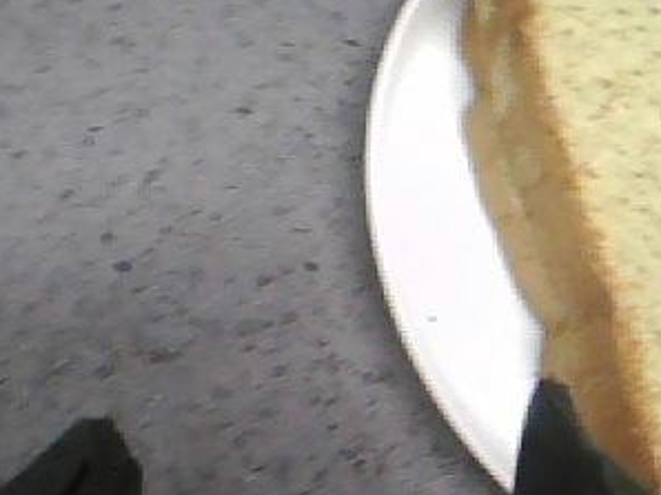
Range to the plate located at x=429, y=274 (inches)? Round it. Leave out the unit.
10

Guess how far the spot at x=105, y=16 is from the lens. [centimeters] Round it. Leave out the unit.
25

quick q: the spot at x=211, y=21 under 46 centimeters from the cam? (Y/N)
Y

